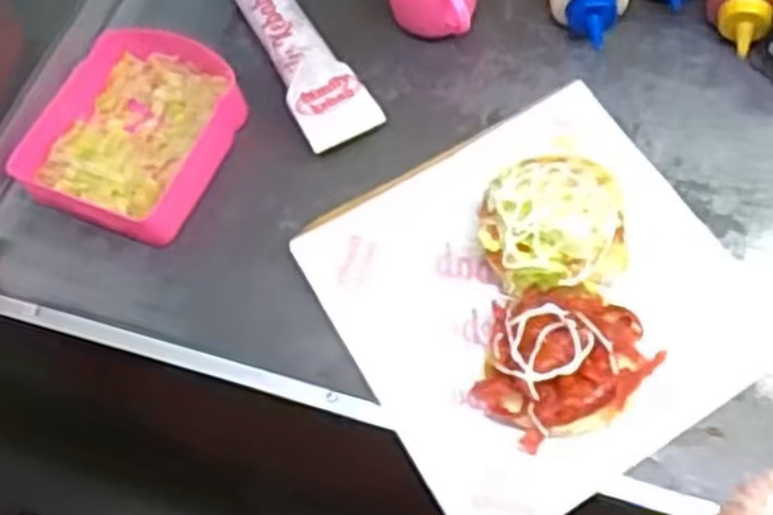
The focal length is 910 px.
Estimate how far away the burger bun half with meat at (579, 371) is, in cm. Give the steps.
Endpoints: (636, 314), (521, 446)
Real size ≈ 11.3 cm
Size in pixels = √((636 - 521)² + (446 - 314)²) = 175 px
Depth = focal length · real size / size in pixels = 910 · 11.3 / 175 = 58.8 cm
